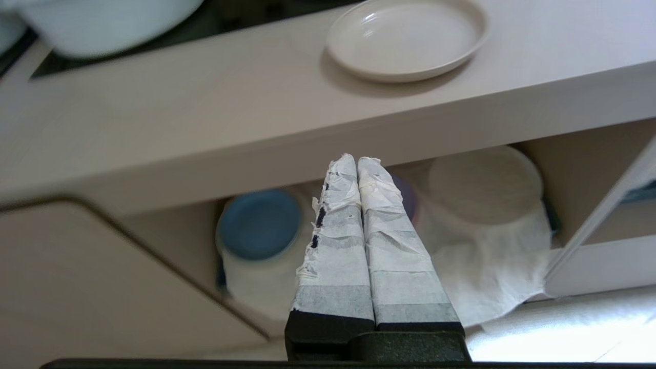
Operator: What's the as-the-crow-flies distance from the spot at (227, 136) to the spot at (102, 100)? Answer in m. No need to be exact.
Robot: 0.25 meters
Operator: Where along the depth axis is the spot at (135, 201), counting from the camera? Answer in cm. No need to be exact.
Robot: 46 centimeters
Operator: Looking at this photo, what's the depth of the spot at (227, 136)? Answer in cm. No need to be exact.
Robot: 40 centimeters
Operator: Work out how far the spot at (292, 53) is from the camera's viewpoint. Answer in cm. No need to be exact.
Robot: 48 centimeters
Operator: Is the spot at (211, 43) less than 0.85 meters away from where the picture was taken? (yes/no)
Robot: yes
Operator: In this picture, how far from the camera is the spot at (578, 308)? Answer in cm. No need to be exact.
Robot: 102 centimeters
